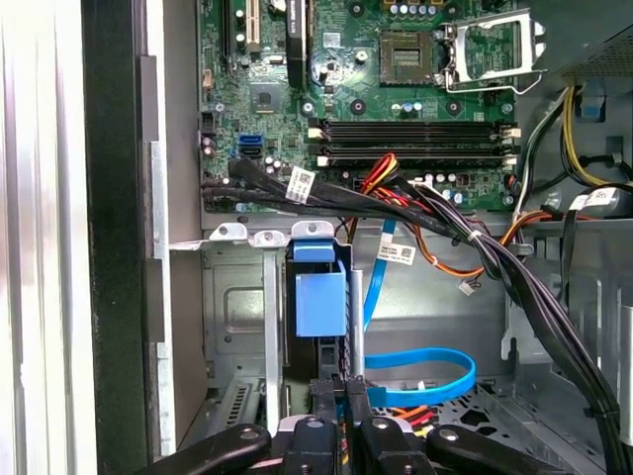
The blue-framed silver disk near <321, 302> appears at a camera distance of 16.3 cm.
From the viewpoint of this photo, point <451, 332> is 32.8 cm away.
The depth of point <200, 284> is 30.2 cm.
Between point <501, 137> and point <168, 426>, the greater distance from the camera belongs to point <501, 137>.
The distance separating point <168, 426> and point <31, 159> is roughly 26.5 cm.
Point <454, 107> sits 30.5 cm from the camera.
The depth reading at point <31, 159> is 30.6 cm.
